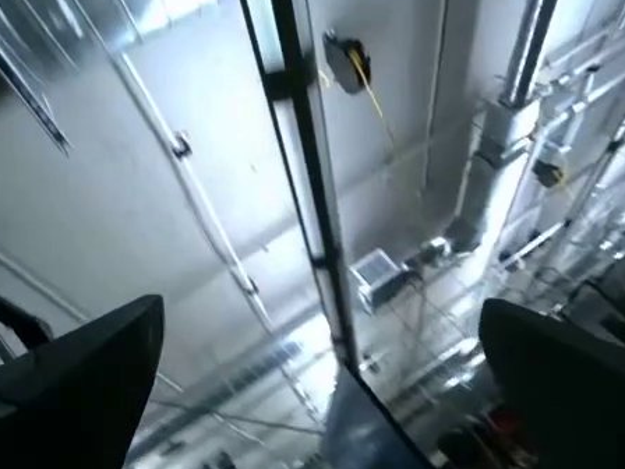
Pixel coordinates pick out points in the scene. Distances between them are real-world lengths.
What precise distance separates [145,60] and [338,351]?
258.0cm

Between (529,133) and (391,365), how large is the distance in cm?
326.5

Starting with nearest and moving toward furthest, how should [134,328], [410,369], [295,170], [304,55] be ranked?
[134,328], [304,55], [295,170], [410,369]

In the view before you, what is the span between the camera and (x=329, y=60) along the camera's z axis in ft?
8.533

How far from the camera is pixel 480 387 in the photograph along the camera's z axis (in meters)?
6.133

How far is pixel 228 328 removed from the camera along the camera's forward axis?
13.484 feet

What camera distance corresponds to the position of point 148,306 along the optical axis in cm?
9.8

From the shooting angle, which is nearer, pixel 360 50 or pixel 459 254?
pixel 360 50

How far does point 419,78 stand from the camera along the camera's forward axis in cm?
323.2

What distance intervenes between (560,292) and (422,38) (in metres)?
4.517

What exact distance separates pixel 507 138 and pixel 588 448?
426.1 cm

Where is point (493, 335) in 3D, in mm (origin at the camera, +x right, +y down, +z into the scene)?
(41, 23, 107)

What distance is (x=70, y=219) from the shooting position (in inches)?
97.75

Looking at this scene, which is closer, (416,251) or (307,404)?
(416,251)

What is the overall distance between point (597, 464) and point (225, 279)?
12.014 feet

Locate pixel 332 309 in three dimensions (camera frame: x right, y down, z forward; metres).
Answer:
(0.132, 0.507, 3.107)

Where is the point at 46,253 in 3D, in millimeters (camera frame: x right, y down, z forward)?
(-1550, 110, 2544)

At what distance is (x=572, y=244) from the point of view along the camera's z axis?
608.4 centimetres

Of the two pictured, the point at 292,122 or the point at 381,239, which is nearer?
the point at 292,122

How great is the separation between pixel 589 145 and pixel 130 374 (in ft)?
19.548

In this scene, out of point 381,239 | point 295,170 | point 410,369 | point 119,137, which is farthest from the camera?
point 410,369

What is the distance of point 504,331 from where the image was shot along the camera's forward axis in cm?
10.2

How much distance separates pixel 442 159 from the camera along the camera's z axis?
161.48 inches
